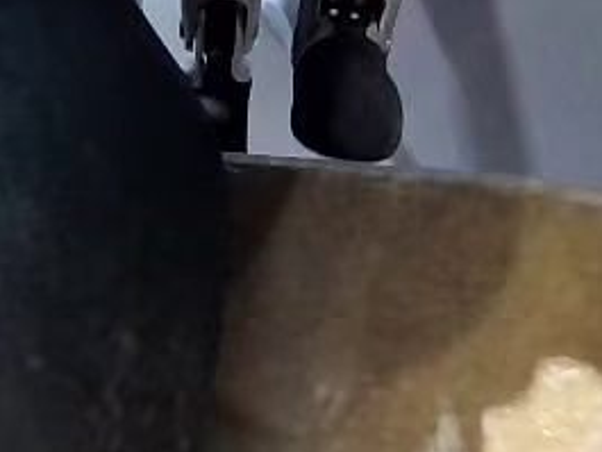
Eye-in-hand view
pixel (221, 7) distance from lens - 14.5 cm
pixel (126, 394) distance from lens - 8.0 cm
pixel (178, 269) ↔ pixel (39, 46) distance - 3.2 cm
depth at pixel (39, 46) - 6.8 cm
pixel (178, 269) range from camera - 8.7 cm
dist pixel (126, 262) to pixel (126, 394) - 1.5 cm
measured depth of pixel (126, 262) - 7.9 cm
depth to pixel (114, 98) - 7.7 cm
